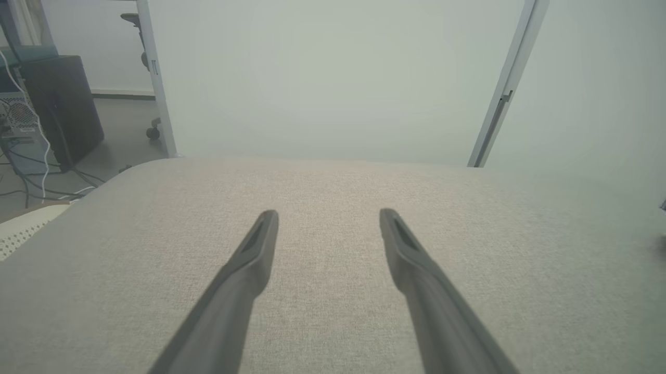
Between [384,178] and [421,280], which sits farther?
[384,178]

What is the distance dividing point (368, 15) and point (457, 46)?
26.6 centimetres

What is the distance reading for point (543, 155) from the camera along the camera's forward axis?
0.909 metres

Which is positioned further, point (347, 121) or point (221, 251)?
point (347, 121)

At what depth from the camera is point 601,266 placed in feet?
0.962

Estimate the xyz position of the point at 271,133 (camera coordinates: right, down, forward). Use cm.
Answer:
(-19.2, -19.9, 78.6)

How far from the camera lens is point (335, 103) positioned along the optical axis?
75.6 centimetres

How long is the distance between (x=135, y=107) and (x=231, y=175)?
8.449ft

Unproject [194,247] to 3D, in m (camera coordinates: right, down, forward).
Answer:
(-0.147, 0.053, 0.267)

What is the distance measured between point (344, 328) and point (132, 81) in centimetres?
308.9

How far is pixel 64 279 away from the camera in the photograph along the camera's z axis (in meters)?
0.226

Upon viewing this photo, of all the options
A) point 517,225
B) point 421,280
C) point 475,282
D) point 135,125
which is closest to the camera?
point 421,280

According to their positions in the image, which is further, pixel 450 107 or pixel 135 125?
pixel 135 125

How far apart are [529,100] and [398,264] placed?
3.285 ft

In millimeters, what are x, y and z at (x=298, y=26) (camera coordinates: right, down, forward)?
(-90, -441, 645)

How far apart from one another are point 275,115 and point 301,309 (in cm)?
65.8

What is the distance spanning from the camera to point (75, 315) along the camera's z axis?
198 mm

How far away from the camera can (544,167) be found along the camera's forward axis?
92.4cm

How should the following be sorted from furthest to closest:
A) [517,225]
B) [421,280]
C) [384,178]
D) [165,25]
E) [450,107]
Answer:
[450,107] → [165,25] → [384,178] → [517,225] → [421,280]

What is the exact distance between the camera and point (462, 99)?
78.0 cm

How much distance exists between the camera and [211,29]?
636mm

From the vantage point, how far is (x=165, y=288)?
225mm

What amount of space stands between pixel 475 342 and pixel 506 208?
407 mm
